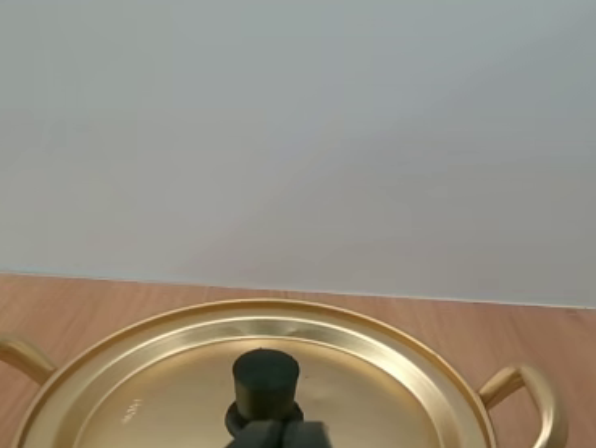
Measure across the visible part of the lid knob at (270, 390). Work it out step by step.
Actual size: about 2.0 cm
Edges: (234, 393), (295, 389)
Size in the image = sqrt((295 - 234)^2 + (393 - 389)^2) = 61 px
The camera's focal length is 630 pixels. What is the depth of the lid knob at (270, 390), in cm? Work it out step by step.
Depth = focal length * actual size / size in the image = 630 * 2.0 / 61 = 20.7 cm
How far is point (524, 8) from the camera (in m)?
0.356
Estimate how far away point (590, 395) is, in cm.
37.1
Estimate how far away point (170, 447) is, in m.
0.214
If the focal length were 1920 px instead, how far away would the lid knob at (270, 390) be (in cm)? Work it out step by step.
Depth = focal length * actual size / size in the image = 1920 * 2.0 / 61 = 63.0 cm
